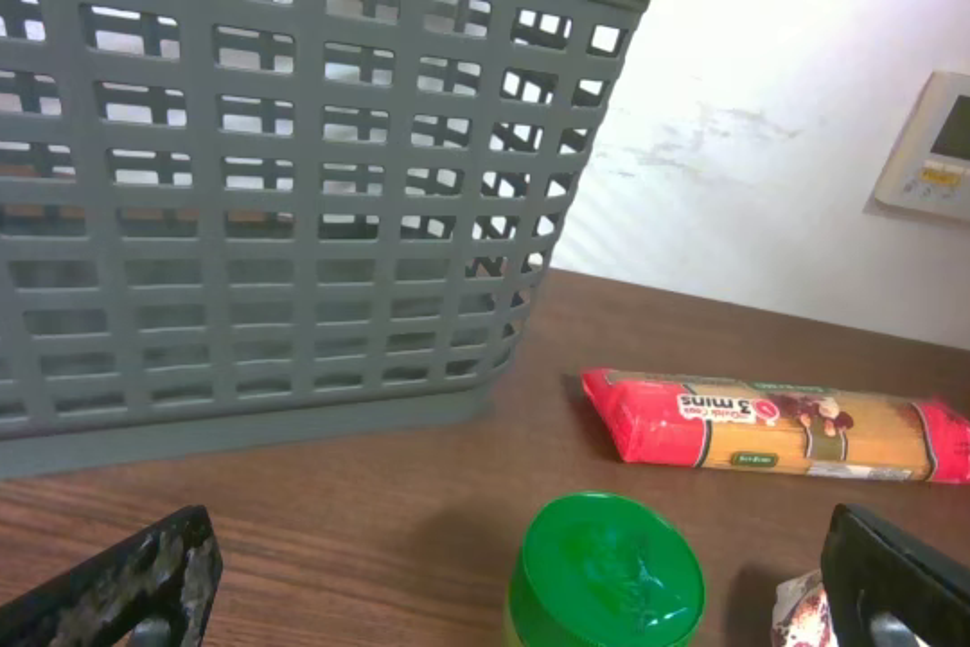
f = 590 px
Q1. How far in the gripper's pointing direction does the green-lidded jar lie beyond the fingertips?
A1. 6.7 cm.

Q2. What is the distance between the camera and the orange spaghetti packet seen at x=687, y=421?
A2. 37.0 cm.

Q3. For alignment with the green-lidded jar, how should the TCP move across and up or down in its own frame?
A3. 2.7 cm to the right, 8.8 cm down.

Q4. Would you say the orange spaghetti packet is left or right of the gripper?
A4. Right.

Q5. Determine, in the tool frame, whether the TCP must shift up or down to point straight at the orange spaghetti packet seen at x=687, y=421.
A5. Down.

